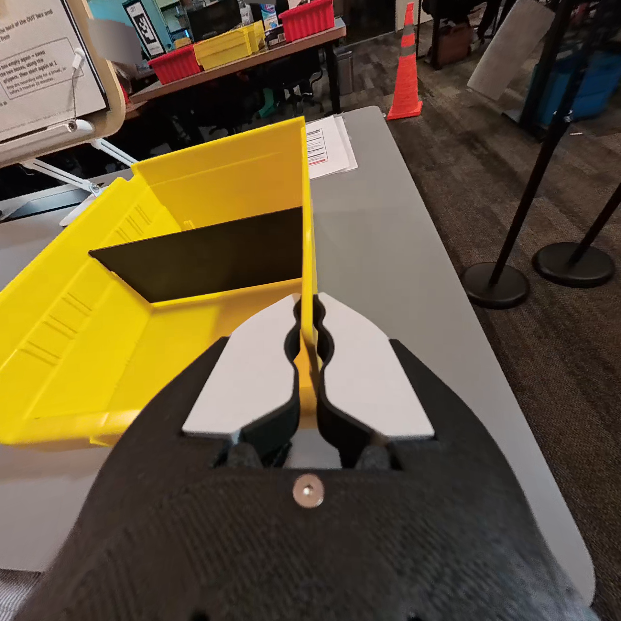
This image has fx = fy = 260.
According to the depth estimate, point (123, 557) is four centimetres from the camera.
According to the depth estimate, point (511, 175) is one hundred fifty-one centimetres from the camera.
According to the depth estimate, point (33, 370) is seventeen centimetres from the camera.
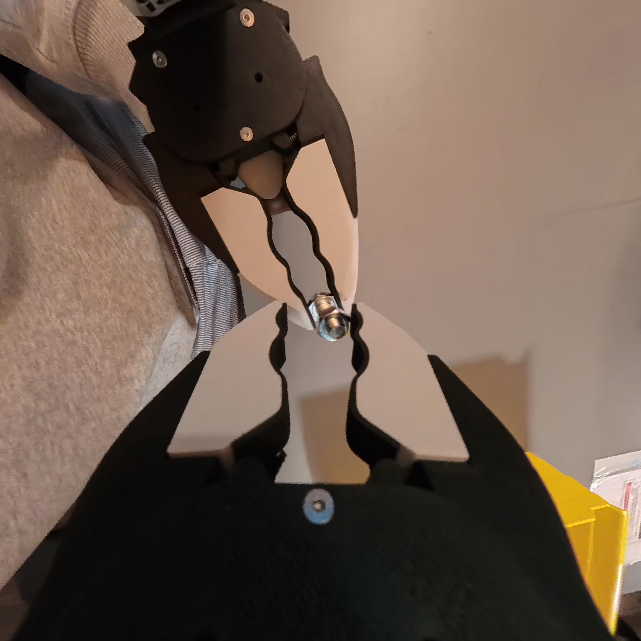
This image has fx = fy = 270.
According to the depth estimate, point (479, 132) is twenty-seven centimetres from the camera.
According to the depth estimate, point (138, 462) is six centimetres from the camera.
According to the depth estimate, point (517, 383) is thirty-four centimetres from the camera.
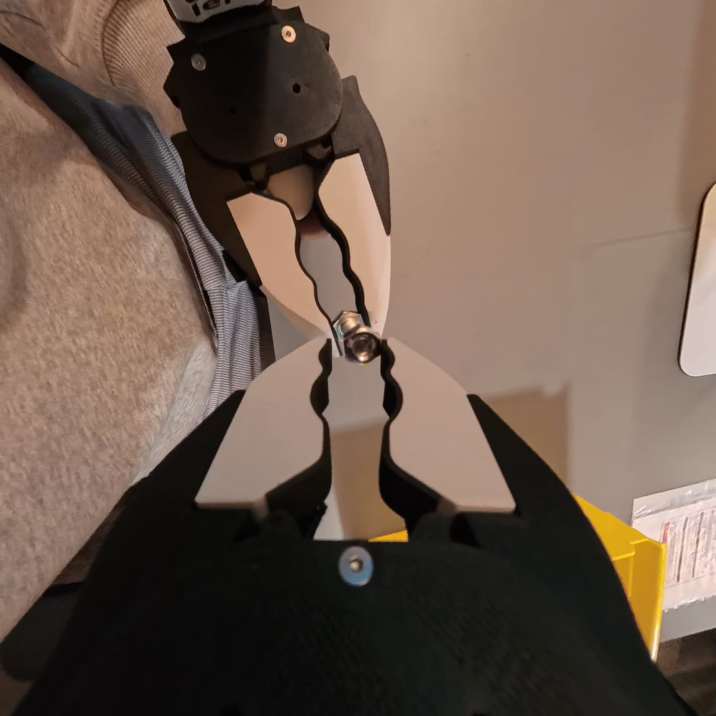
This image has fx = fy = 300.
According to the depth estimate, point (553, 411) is thirty-six centimetres from the camera.
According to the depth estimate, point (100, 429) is twenty centimetres from the camera.
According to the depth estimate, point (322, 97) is thirteen centimetres from the camera.
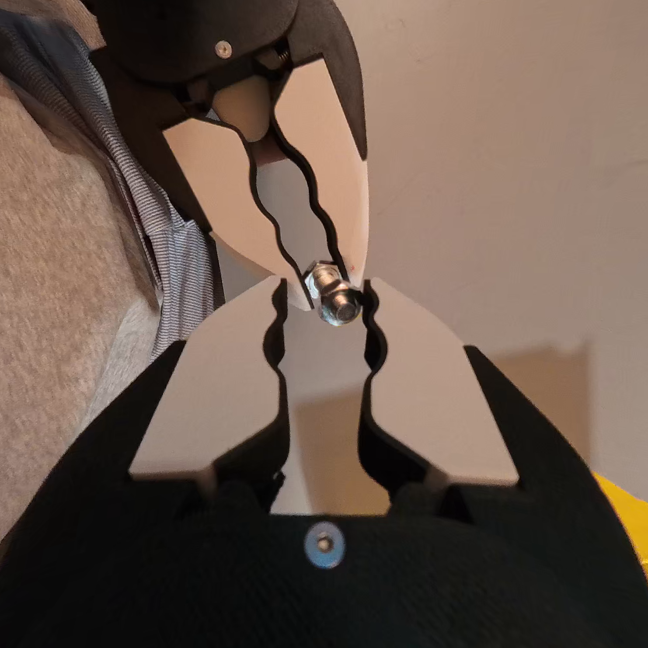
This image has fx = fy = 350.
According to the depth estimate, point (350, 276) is sixteen centimetres from the camera.
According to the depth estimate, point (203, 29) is twelve centimetres from the camera.
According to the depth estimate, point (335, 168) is fourteen centimetres from the camera.
